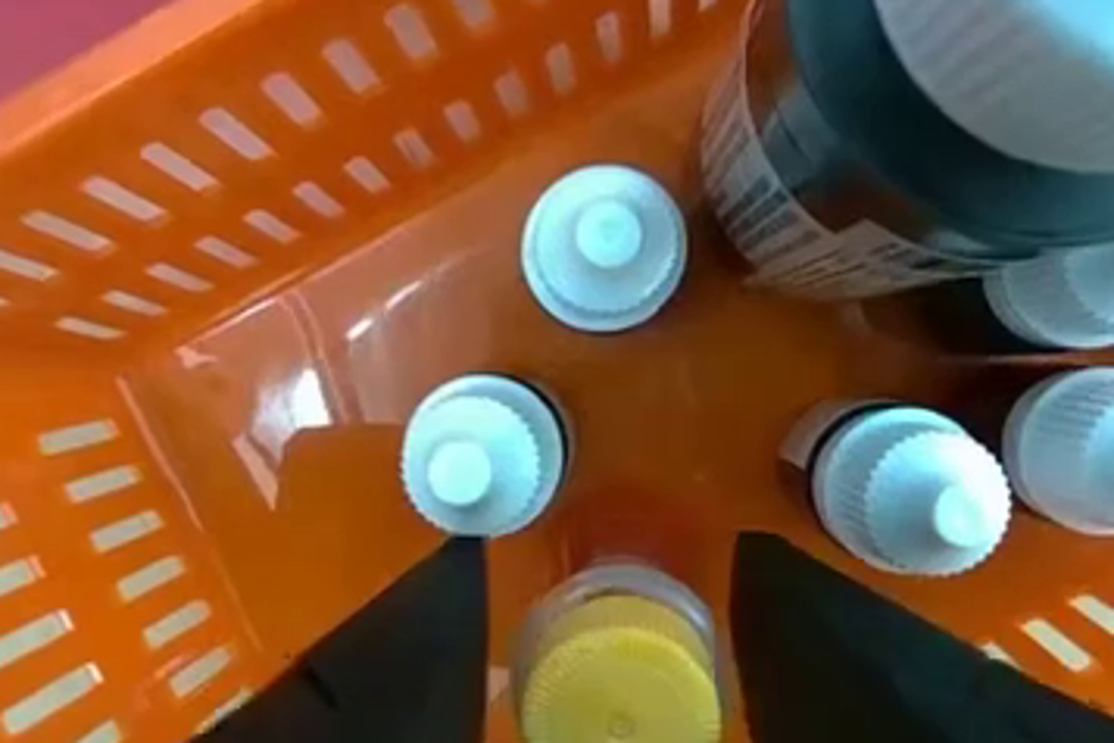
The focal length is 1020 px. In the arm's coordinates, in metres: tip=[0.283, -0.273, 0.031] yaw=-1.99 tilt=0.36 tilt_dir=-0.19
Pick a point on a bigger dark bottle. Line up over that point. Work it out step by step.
Bigger dark bottle: pixel (1009, 48)
Going straight down, the gripper lands at: (634, 588)
Offset right in the image ≈ 0.018 m
Offset up in the image ≈ 0.038 m
Image right, in the arm's axes = (cos(yaw), sin(yaw)) = (cos(-1.99), sin(-1.99)) = (-0.407, -0.913)
Image up, in the arm's axes = (-sin(yaw), cos(yaw)) = (0.913, -0.407)
Move = offset right * image right + offset up * image up = 0.018 * (-0.407, -0.913) + 0.038 * (0.913, -0.407) = (0.027, -0.032) m
Target = tip + move = (0.283, -0.273) + (0.027, -0.032) = (0.310, -0.305) m
Length of the move = sqrt(0.027^2 + (-0.032)^2) = 0.042 m
Lined up already (within 0.02 m)? 0.042 >= 0.02, so no
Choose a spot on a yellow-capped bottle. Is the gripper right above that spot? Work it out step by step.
Yellow-capped bottle: pixel (616, 719)
Going straight down, the gripper lands at: (634, 588)
Offset right in the image ≈ -0.002 m
Offset up in the image ≈ -0.004 m
Image right, in the arm's axes = (cos(yaw), sin(yaw)) = (cos(-1.99), sin(-1.99)) = (-0.407, -0.913)
Image up, in the arm's axes = (-sin(yaw), cos(yaw)) = (0.913, -0.407)
Move = offset right * image right + offset up * image up = -0.002 * (-0.407, -0.913) + (-0.004) * (0.913, -0.407) = (-0.003, 0.003) m
Target = tip + move = (0.283, -0.273) + (-0.003, 0.003) = (0.280, -0.270) m
Length of the move = sqrt((-0.003)^2 + 0.003^2) = 0.004 m
Lined up (within 0.02 m)? 0.004 < 0.02, so yes
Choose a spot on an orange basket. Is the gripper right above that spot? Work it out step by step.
Orange basket: pixel (10, 329)
Going straight down, the gripper lands at: (634, 588)
Offset right in the image ≈ -0.074 m
Offset up in the image ≈ 0.028 m
Image right, in the arm's axes = (cos(yaw), sin(yaw)) = (cos(-1.99), sin(-1.99)) = (-0.407, -0.913)
Image up, in the arm's axes = (-sin(yaw), cos(yaw)) = (0.913, -0.407)
Move = offset right * image right + offset up * image up = -0.074 * (-0.407, -0.913) + 0.028 * (0.913, -0.407) = (0.056, 0.056) m
Target = tip + move = (0.283, -0.273) + (0.056, 0.056) = (0.339, -0.217) m
Length of the move = sqrt(0.056^2 + 0.056^2) = 0.079 m
Lined up (within 0.02 m)? 0.079 >= 0.02, so no
